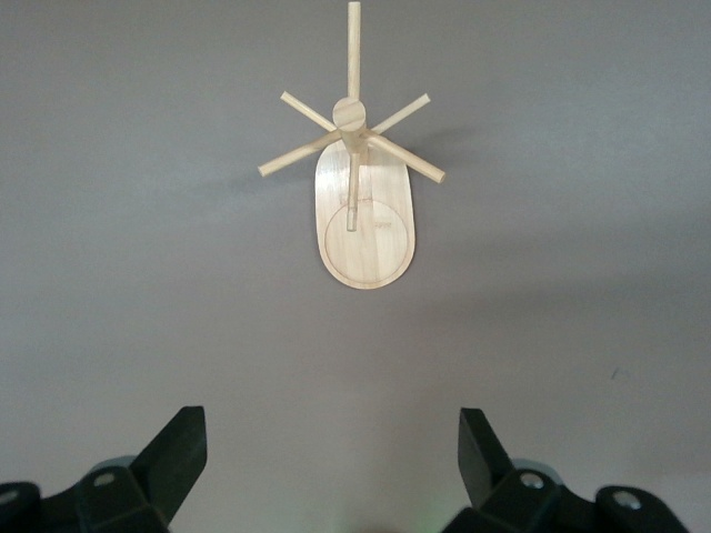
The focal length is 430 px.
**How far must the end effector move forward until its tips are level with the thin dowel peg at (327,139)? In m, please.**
0.220

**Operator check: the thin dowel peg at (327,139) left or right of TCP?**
left

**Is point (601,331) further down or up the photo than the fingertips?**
up

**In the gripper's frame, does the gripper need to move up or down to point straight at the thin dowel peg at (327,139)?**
up

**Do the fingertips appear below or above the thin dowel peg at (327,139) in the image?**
below

